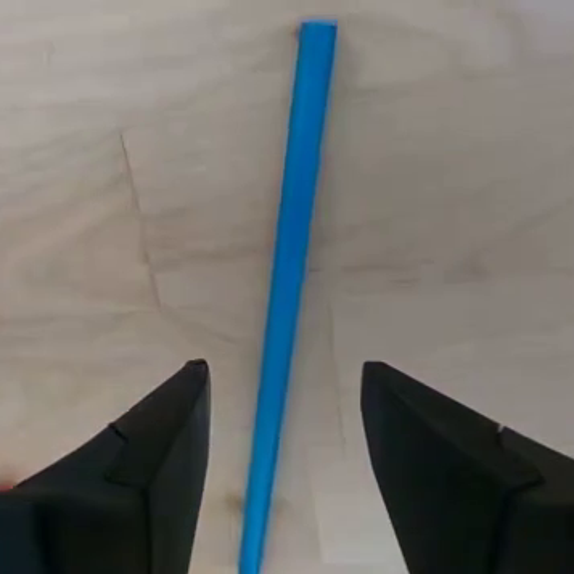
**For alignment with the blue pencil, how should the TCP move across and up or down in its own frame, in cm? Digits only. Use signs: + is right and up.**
(+0.6, +6.3)

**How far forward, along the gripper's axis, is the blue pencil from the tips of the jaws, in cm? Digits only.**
1.9

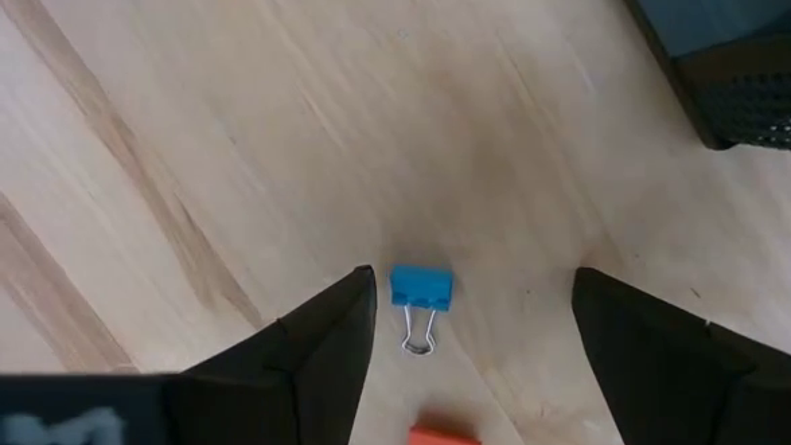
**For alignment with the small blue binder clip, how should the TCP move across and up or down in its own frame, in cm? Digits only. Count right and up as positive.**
(-1.3, -0.1)

